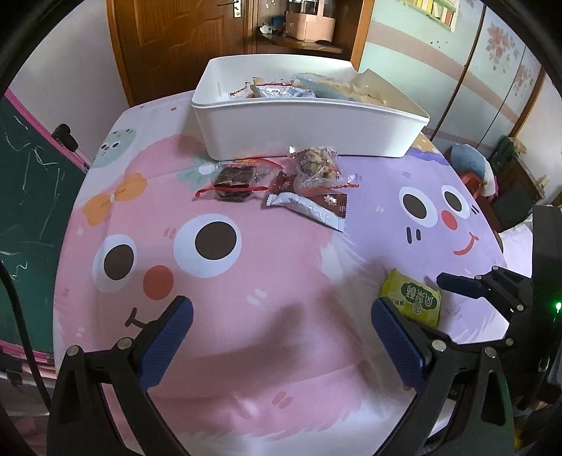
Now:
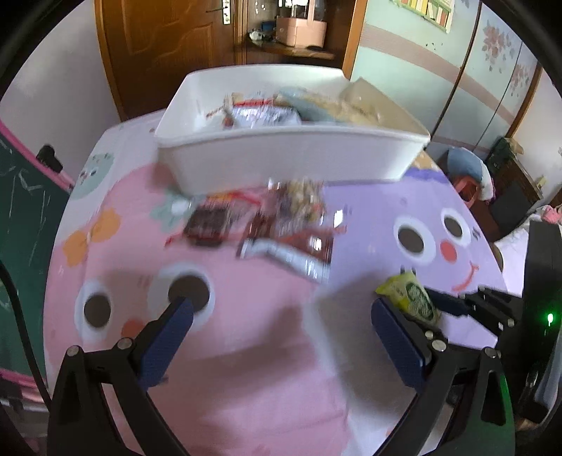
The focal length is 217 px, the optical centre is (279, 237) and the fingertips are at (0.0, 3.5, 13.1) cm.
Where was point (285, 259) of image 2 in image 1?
[306, 209]
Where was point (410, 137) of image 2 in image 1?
[412, 116]
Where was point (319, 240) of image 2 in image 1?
[334, 198]
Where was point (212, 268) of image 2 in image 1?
[239, 217]
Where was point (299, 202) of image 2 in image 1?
[318, 163]
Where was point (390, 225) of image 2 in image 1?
[395, 193]
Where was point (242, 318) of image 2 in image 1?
[267, 259]
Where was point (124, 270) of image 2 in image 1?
[149, 223]
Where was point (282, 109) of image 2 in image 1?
[301, 89]
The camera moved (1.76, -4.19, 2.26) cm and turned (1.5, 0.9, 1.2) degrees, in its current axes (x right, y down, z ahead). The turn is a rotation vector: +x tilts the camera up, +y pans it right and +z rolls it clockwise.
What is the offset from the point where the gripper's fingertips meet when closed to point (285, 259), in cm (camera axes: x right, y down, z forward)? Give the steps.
Match in image 1: (306, 209)
Lens distortion: small
Without the rotation = (306, 209) rotated by (-1.5, -0.9, -1.2) degrees = (302, 214)
Disparity in y = 214 - 259 = -45 px
Pixels from centre = 214 - 237 = -23 px
Depth = (focal length * move down - pixels from centre * move ahead) / disparity = (217 * (-4.19) - (-23) * 2.26) / (-45) = (-909.23 - (-51.98)) / (-45) = -857.25 / (-45) = 19.1 cm
Right of the camera = (x - centre x) * depth / focal length = (285 - 279) * 19.1 / 217 = 0.5 cm
Down from the camera = (y - centre y) * depth / focal length = (259 - 237) * 19.1 / 217 = 1.9 cm
Offset = (right, down, depth) - fingertips = (0.5, 1.9, 19.1) - (0.0, 3.5, 13.1) = (0.5, -1.6, 6.0) cm
Between the fingers? no
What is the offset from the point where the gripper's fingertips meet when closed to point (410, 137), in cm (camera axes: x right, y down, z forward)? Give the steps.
Match in image 1: (412, 116)
Lens distortion: too large to triangulate
Estimated depth ~ 19.1 cm
Right of the camera ~ 14.6 cm
Down from the camera ~ -11.3 cm
Offset = (right, down, depth) - fingertips = (14.6, -11.3, 19.1) - (0.0, 3.5, 13.1) = (14.6, -14.8, 6.0) cm
Between the fingers? no
